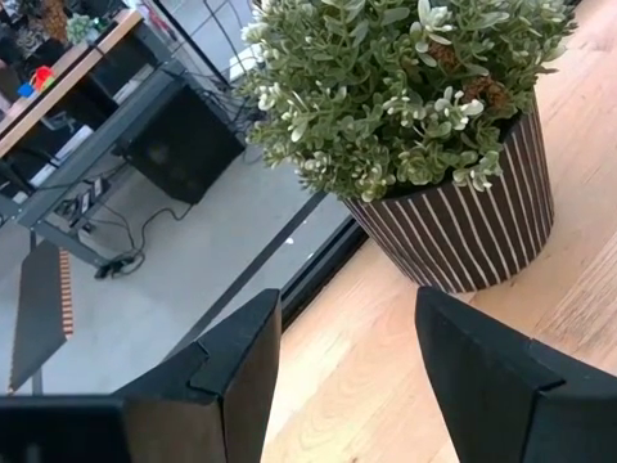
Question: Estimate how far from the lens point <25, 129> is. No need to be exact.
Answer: 1.9 meters, roughly.

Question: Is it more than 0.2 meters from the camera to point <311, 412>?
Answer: Yes.

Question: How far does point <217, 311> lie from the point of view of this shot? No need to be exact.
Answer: Maybe 1.7 meters.

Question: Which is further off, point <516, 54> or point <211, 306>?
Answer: It's point <211, 306>.

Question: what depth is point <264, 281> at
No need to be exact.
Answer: Point <264, 281> sits about 1.7 meters away.

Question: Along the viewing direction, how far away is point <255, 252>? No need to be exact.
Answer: Maybe 1.8 meters.

